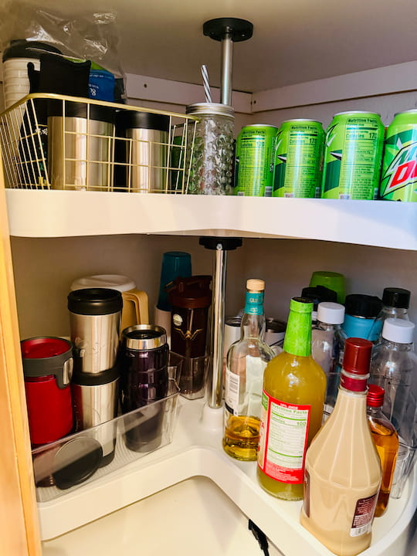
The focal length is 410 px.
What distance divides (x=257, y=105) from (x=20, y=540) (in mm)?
1108

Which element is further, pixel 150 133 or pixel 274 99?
pixel 274 99

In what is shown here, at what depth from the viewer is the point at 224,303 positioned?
0.81 m

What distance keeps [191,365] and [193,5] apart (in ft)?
2.24

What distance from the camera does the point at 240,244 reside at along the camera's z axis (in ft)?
2.58

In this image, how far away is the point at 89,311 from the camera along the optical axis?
689mm

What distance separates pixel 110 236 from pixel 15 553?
721 mm

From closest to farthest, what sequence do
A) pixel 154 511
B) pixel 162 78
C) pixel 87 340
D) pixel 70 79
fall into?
pixel 70 79 → pixel 87 340 → pixel 154 511 → pixel 162 78

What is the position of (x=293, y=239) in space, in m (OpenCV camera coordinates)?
(0.23, -0.11, 1.13)

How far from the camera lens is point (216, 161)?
0.72 metres

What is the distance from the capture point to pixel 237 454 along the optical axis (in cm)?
76

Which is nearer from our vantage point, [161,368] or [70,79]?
[70,79]

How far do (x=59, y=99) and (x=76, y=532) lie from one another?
74 cm

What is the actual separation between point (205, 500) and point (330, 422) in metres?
0.41

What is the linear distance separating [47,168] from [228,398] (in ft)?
1.61

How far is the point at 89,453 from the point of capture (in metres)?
0.69

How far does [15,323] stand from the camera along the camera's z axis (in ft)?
1.43

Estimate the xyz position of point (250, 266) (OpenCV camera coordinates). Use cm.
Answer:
(13, -4, 129)

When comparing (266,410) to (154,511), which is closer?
(266,410)

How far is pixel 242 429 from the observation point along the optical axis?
2.55ft

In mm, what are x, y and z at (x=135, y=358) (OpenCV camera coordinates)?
(-131, 145, 741)

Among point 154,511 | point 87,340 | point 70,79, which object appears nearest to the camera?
point 70,79

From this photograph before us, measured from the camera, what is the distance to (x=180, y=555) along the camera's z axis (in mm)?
762
